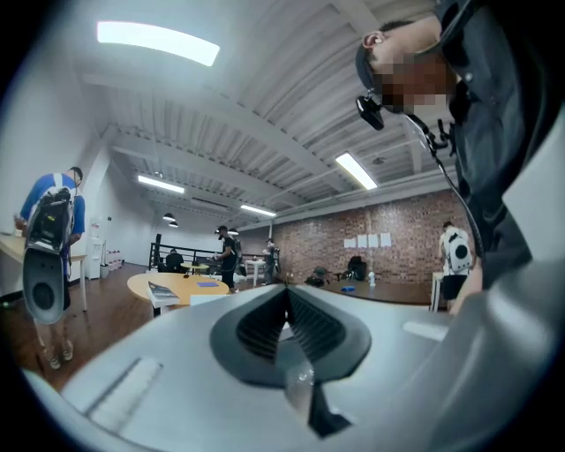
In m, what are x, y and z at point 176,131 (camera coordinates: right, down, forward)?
(-1.796, -1.501, 1.621)

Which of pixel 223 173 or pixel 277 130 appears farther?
pixel 223 173

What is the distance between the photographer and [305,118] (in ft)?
4.999

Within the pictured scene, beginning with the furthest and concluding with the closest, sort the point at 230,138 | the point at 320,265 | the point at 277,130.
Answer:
the point at 320,265 > the point at 230,138 > the point at 277,130

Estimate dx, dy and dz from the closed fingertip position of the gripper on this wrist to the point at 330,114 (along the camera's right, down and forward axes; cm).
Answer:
(60.9, -144.7, 129.5)

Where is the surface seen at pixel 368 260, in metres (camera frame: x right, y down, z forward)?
(1.866, 0.870, 2.560)

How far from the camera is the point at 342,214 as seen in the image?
10.806ft

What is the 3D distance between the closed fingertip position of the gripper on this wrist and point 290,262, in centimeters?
443.6

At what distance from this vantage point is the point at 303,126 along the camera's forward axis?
5.445 feet

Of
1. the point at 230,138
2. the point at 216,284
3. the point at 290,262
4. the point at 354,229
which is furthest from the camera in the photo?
the point at 290,262

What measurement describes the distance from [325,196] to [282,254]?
2.515 metres

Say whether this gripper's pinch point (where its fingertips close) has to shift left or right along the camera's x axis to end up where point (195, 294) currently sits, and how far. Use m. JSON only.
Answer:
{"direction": "left", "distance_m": 0.698}

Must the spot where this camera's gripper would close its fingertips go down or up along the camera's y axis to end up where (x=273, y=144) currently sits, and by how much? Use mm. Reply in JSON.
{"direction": "up", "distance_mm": 1115}

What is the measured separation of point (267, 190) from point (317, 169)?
4.840ft

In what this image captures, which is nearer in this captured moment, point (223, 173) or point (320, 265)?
point (223, 173)

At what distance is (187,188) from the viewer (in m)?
3.521

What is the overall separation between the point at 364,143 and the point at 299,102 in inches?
48.58

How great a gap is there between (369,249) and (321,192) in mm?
1995

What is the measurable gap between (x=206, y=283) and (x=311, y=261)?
10.048ft

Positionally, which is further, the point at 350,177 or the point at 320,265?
the point at 320,265

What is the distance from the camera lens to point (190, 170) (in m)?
2.226

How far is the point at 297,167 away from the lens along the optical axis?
8.724 ft

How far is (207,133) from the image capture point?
1772mm

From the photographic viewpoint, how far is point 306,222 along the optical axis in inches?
165.08

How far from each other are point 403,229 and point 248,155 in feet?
11.220

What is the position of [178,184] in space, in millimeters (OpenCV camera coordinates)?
(-3134, -1117, 3327)

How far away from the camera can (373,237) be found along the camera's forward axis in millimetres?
2597
